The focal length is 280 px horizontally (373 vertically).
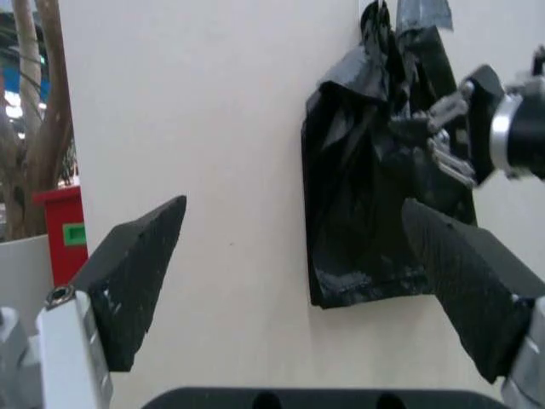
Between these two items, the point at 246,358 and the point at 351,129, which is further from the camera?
the point at 246,358

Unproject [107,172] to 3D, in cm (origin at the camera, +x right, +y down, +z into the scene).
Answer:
(-30.6, -4.8, 51.2)

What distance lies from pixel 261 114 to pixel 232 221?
163mm

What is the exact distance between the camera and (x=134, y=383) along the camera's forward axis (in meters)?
0.561

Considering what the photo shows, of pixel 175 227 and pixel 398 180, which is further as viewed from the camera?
pixel 398 180

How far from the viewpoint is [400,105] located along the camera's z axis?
1.522 ft

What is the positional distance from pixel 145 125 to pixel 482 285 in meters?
0.536

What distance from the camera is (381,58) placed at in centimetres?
46.6

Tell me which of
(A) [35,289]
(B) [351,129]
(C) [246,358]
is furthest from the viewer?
(A) [35,289]

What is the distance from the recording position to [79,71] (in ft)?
1.600

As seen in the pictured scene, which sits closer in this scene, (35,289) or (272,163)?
(272,163)

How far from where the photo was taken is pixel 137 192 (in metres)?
0.520

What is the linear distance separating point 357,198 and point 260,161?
0.188 m

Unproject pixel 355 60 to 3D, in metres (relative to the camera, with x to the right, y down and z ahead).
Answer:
(0.143, -0.186, 0.466)

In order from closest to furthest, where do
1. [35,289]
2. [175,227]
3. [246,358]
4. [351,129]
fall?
[175,227] → [351,129] → [246,358] → [35,289]

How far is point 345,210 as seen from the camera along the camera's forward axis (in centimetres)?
49.8

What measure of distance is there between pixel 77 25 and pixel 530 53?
33.66 inches

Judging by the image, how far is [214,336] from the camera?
1.844ft

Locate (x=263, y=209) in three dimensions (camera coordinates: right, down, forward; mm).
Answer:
(-15, 4, 541)

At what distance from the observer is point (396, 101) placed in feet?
1.528

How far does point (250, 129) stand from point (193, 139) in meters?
0.108

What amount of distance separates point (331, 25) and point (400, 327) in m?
0.486

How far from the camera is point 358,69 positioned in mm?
459
